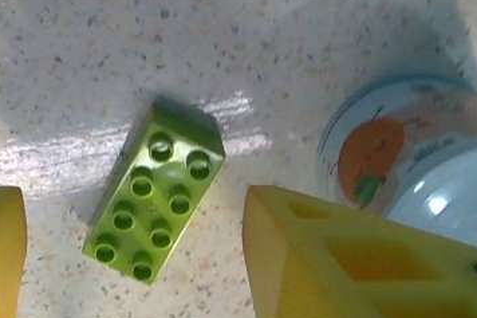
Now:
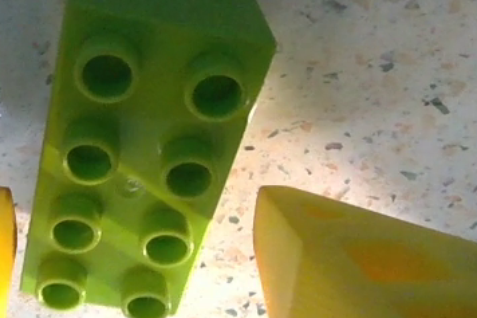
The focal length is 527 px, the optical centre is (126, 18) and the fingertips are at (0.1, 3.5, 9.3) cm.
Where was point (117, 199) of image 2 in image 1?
[143, 212]
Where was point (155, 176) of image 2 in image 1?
[164, 203]
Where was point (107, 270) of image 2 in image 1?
[125, 248]
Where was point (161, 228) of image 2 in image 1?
[161, 227]
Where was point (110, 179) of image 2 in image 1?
[145, 200]
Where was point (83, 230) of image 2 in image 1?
[128, 220]
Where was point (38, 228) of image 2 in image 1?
[107, 215]
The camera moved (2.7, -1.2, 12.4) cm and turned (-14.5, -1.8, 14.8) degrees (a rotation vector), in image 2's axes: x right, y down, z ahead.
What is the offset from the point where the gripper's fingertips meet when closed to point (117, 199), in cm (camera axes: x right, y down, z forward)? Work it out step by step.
Same point in image 1: (143, 212)
Lens distortion: small
Corrected for the turn = (143, 212) rotated by (14.5, 1.8, -14.8) degrees = (188, 60)
Disparity in y = 60 - 199 = -139 px
Pixels from centre = 60 - 18 = 42 px
Depth = (focal length * move down - pixels from centre * move ahead) / disparity = (527 * (-1.2) - 42 * 12.4) / (-139) = (-632.4 - 520.8) / (-139) = -1153.2 / (-139) = 8.3 cm
Right of the camera = (x - centre x) * depth / focal length = (117 - 126) * 8.3 / 527 = -0.1 cm
Down from the camera = (y - centre y) * depth / focal length = (199 - 18) * 8.3 / 527 = 2.9 cm
From the fingertips = (right, down, depth) - fingertips = (-0.1, 2.9, 8.3) - (0.1, 3.5, 9.3) = (-0.2, -0.6, -1.0) cm
Between the fingers? maybe
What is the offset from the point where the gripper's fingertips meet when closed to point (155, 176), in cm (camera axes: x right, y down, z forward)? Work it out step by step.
Same point in image 1: (164, 203)
Lens distortion: small
Corrected for the turn = (164, 203) rotated by (14.5, 1.8, -14.8) degrees = (205, 48)
Disparity in y = 48 - 176 = -128 px
Pixels from centre = 48 - 18 = 30 px
Depth = (focal length * move down - pixels from centre * move ahead) / disparity = (527 * (-1.2) - 30 * 12.4) / (-128) = (-632.4 - 372) / (-128) = -1004.4 / (-128) = 7.8 cm
Right of the camera = (x - centre x) * depth / focal length = (155 - 126) * 7.8 / 527 = 0.4 cm
Down from the camera = (y - centre y) * depth / focal length = (176 - 18) * 7.8 / 527 = 2.3 cm
From the fingertips = (right, down, depth) - fingertips = (0.4, 2.3, 7.8) - (0.1, 3.5, 9.3) = (0.3, -1.2, -1.5) cm
Between the fingers? maybe
